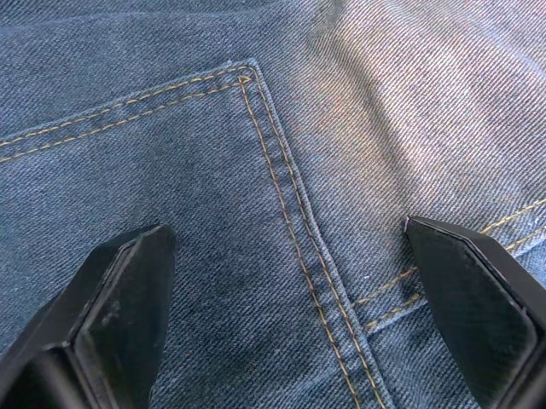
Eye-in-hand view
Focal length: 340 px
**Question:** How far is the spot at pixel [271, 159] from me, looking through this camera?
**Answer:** The spot at pixel [271, 159] sits about 4.1 in away.

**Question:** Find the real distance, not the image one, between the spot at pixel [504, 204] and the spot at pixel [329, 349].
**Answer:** It comes to 2.7 in.

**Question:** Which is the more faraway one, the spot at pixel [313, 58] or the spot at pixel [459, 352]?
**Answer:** the spot at pixel [313, 58]

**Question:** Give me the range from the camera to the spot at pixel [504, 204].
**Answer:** About 4.0 in from the camera.

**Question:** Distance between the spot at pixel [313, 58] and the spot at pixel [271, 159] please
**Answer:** Best guess: 1.6 in.

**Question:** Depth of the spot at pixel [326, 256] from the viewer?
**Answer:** Approximately 3.6 in.

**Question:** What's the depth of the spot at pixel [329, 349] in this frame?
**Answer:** The spot at pixel [329, 349] sits about 3.4 in away.

